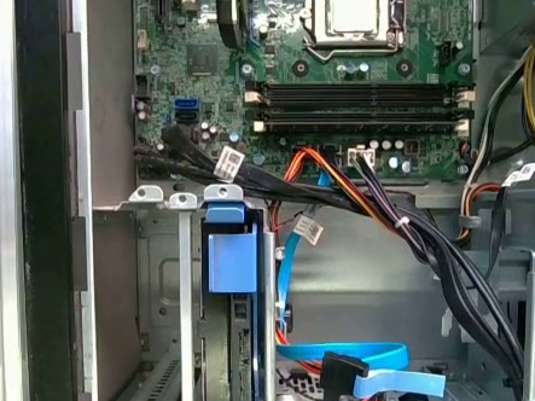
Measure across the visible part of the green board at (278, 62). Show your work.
Real size ≈ 24.2 cm
Edges: (135, 62), (471, 62)
Apparent size = 471 - 135 = 336 px
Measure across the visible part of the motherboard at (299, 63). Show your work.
Real size ≈ 24.3 cm
Edges: (135, 63), (472, 63)
Apparent size = 472 - 135 = 337 px
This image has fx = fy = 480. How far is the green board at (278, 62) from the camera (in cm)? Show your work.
Distance from the camera = focal length · real size / apparent size = 480 · 24.2 / 336 = 34.6 cm
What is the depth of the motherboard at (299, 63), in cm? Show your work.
Distance from the camera = focal length · real size / apparent size = 480 · 24.3 / 337 = 34.6 cm
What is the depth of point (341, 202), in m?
0.296
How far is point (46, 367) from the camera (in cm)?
19.8
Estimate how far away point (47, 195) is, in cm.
19.4
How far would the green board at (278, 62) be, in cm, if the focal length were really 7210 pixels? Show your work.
Distance from the camera = focal length · real size / apparent size = 7210 · 24.2 / 336 = 519.3 cm
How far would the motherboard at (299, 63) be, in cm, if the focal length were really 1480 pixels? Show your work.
Distance from the camera = focal length · real size / apparent size = 1480 · 24.3 / 337 = 106.7 cm
